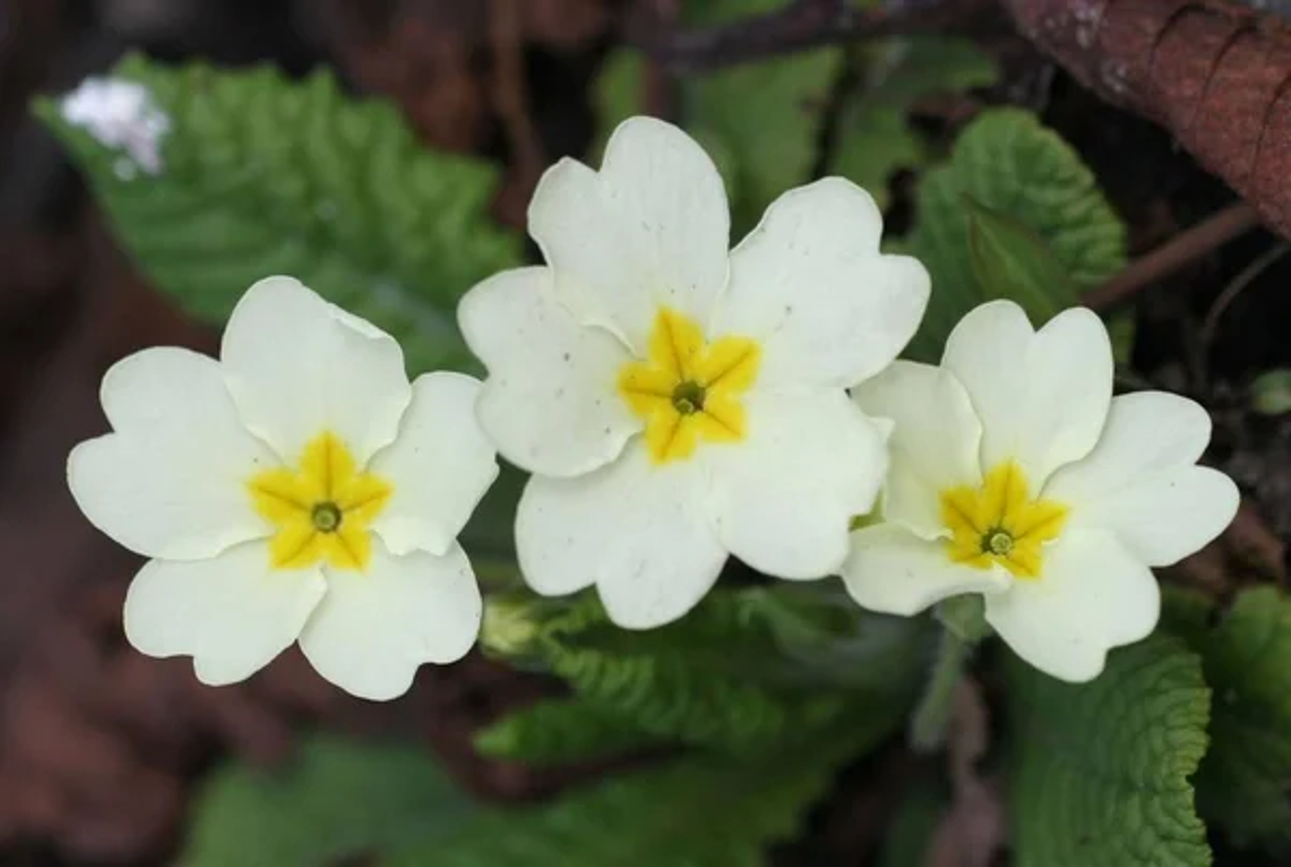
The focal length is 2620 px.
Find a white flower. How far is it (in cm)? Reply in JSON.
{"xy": [687, 377], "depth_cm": 17.2}
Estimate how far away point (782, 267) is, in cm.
16.7
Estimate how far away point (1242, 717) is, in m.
0.191
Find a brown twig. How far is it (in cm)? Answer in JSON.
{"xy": [1173, 254], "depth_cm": 19.6}
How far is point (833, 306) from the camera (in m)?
0.165
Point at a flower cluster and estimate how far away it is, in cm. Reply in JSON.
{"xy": [646, 446], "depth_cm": 16.9}
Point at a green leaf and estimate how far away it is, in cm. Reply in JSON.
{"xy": [300, 203], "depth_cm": 23.0}
